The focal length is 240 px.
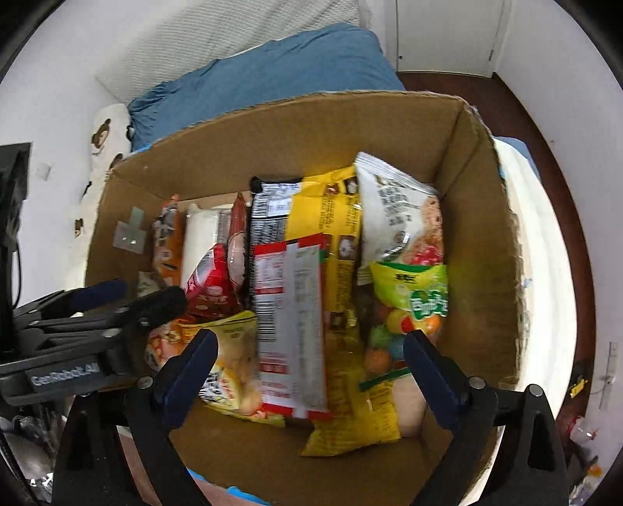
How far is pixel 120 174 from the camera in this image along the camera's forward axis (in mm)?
159

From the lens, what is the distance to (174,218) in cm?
18.2

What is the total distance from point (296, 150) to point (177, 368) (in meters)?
0.14

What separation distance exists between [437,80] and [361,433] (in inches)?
60.41

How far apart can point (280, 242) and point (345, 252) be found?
0.146 feet

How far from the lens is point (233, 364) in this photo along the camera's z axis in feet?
0.47

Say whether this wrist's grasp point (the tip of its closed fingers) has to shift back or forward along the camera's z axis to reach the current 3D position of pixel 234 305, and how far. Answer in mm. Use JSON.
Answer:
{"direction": "forward", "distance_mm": 33}

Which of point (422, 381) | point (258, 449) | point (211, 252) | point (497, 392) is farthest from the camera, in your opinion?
point (211, 252)

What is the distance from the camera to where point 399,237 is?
0.421 ft

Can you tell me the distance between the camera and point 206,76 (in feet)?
2.45

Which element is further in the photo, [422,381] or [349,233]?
[349,233]

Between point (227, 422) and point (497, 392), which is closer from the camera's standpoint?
point (497, 392)

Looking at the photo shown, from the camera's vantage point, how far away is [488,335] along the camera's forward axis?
8.6 centimetres

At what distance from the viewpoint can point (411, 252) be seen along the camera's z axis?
0.13 meters

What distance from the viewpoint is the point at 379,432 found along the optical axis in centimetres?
12.1

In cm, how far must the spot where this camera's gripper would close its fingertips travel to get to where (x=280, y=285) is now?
3.6

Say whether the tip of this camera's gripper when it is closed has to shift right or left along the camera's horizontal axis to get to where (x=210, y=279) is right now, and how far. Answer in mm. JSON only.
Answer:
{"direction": "left", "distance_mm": 72}

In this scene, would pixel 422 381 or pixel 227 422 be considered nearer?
pixel 422 381

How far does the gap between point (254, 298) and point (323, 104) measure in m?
0.12

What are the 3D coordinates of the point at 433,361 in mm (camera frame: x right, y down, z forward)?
(47, 38, 77)

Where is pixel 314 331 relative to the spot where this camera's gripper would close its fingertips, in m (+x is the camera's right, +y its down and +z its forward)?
(0.001, 0.005, 0.009)

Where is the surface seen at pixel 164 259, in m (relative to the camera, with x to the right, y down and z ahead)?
(-0.128, -0.001, 0.184)

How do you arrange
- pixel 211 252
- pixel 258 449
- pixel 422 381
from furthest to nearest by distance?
pixel 211 252 → pixel 258 449 → pixel 422 381

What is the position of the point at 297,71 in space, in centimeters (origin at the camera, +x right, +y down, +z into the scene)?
(-4.6, -67.2, 66.0)

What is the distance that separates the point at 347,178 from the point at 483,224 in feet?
0.30

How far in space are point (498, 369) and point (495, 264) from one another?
47 mm

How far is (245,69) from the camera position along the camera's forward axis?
71.2 cm
